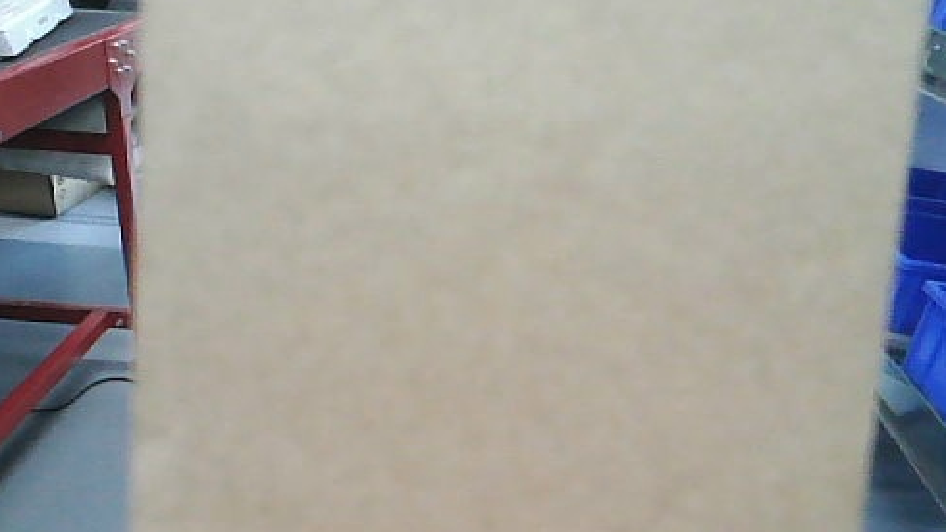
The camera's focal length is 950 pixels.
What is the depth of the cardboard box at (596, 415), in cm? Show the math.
Physical size ≈ 5.2 cm
Opposite edges: (133, 404), (873, 423)
Size in pixels = √((873 − 133)² + (423 − 404)²) = 740 px
Distance = focal length × physical size ÷ size in pixels = 950 × 5.2 ÷ 740 = 6.7 cm
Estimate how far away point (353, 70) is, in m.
0.07
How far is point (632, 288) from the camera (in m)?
0.07
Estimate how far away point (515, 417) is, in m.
0.07
